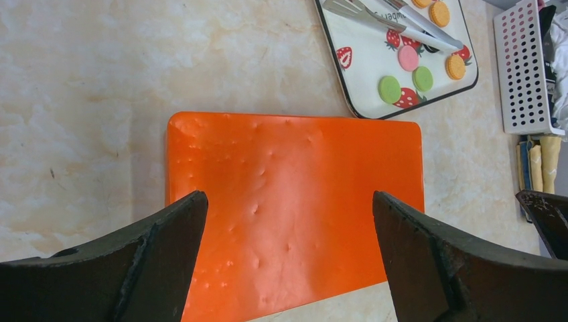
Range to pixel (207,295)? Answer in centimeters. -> 26.0 cm
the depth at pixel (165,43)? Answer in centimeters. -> 32.4 cm
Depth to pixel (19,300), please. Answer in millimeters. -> 51 mm
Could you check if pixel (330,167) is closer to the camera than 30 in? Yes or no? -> Yes
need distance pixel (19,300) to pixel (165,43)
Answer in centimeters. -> 32.8 cm
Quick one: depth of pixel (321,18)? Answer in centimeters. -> 41.1 cm
